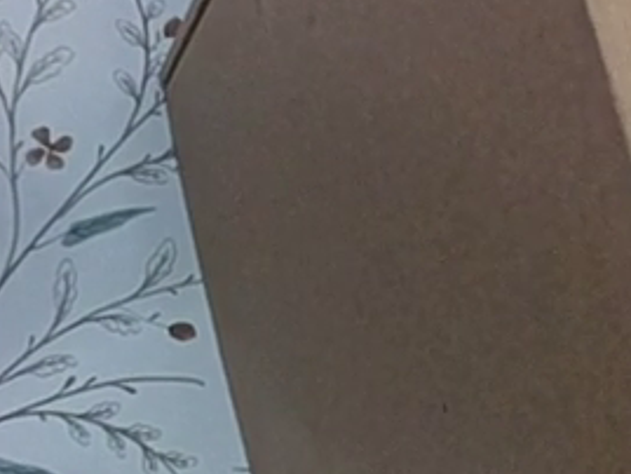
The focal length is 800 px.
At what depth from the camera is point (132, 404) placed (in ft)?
0.751

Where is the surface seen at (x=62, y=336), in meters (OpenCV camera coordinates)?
(-0.075, 0.028, 0.226)

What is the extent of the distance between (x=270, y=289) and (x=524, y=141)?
0.340 feet

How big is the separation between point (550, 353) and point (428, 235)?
29 millimetres

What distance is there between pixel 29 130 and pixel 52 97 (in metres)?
0.013

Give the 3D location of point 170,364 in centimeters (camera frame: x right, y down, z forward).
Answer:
(-4.4, 3.8, 23.5)

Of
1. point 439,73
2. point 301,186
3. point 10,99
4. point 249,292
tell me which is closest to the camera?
point 439,73

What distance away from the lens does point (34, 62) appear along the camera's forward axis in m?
0.238

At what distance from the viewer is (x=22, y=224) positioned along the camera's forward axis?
0.228 metres

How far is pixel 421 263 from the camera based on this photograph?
0.117 m

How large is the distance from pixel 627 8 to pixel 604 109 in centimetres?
1.2

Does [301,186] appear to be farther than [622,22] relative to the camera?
Yes

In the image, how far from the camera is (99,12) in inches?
9.79

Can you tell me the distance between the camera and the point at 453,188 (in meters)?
0.105

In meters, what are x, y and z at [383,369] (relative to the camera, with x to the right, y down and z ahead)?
(0.012, 0.023, 0.135)

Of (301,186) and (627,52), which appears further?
(301,186)

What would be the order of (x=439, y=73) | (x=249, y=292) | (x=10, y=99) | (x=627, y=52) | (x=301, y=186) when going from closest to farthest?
(x=627, y=52)
(x=439, y=73)
(x=301, y=186)
(x=249, y=292)
(x=10, y=99)

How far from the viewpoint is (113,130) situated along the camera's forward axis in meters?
0.243

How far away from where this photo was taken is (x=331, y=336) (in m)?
0.155

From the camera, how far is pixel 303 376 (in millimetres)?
176

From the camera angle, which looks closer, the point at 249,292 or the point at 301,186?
the point at 301,186

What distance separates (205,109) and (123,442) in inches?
3.87
